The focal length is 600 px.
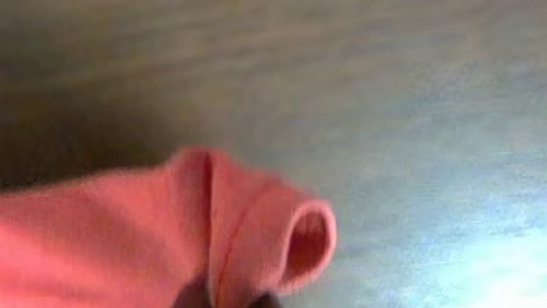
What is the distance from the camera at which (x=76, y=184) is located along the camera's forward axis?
18.1cm

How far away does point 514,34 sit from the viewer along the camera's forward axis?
180 mm

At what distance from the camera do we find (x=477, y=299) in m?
0.198

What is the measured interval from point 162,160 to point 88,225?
29 mm

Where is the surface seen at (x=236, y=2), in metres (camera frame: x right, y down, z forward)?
(-0.011, -0.044, 0.173)

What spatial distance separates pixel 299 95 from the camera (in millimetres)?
180

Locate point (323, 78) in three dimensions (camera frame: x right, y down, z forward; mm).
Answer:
(15, -23, 179)

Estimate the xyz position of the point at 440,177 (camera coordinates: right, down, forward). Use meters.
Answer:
(0.050, 0.007, 0.189)

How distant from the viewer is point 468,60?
0.595ft

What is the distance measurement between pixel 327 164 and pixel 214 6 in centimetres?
5.8

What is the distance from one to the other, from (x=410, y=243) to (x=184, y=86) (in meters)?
0.085

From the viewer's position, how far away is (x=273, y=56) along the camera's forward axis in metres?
0.177

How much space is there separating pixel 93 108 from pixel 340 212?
81mm

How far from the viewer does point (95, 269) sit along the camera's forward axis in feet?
0.574

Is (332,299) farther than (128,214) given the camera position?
Yes

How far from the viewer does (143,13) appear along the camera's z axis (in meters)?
0.171

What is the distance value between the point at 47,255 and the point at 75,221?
1.3 centimetres

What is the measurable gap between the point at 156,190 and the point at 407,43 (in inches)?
3.34

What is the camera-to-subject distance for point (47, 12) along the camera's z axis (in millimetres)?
169
